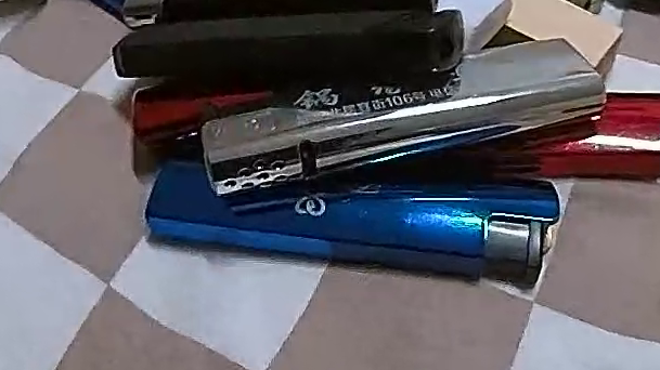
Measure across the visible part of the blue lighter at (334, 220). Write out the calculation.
True size: about 7.7 cm
Opposite edges: (147, 210), (547, 233)
Apparent size = sqrt((547 - 147)^2 + (233 - 210)^2) = 401 px
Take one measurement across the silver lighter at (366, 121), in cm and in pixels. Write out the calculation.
True size: about 7.8 cm
Opposite edges: (205, 158), (595, 71)
Apparent size = sqrt((595 - 205)^2 + (158 - 71)^2) = 400 px
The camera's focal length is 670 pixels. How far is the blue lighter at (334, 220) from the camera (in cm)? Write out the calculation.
Depth = focal length * true size / apparent size = 670 * 7.7 / 401 = 12.9 cm
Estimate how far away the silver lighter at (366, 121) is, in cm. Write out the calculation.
Depth = focal length * true size / apparent size = 670 * 7.8 / 400 = 13.1 cm
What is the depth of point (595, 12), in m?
0.164
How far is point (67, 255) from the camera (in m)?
0.124
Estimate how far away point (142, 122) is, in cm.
13.4
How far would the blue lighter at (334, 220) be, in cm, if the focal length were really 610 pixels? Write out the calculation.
Depth = focal length * true size / apparent size = 610 * 7.7 / 401 = 11.7 cm
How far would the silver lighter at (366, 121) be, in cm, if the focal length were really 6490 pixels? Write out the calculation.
Depth = focal length * true size / apparent size = 6490 * 7.8 / 400 = 126.6 cm
